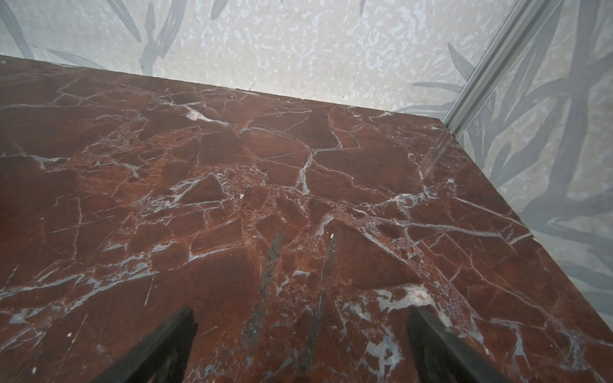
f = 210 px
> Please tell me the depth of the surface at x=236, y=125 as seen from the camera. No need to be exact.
12 in
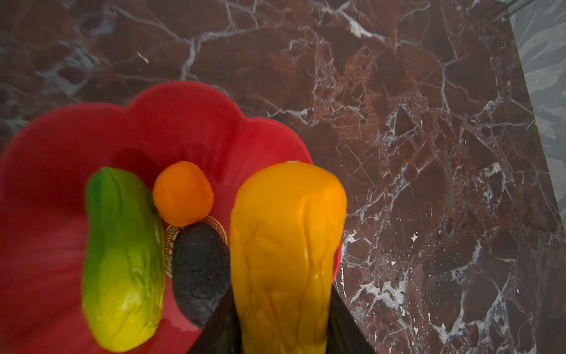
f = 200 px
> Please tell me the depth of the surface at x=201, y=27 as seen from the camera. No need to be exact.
9 in
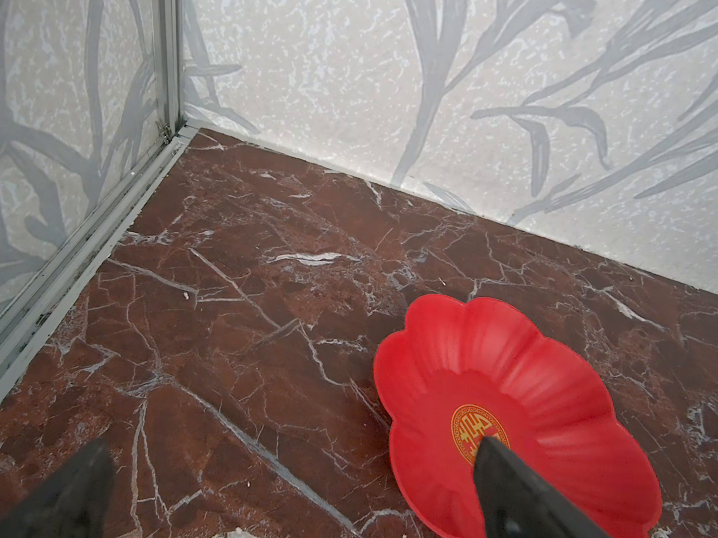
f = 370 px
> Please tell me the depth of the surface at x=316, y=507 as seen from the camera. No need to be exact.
12 in
